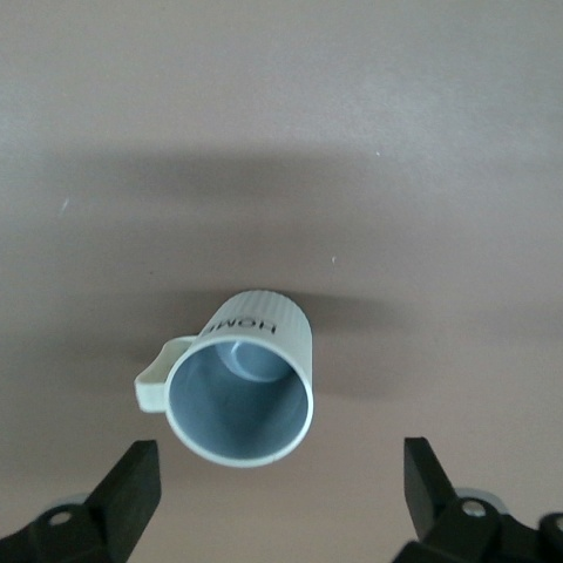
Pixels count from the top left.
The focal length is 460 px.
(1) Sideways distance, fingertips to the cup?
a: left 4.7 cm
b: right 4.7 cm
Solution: a
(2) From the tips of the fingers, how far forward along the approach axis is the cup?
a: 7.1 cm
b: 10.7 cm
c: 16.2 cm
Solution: c
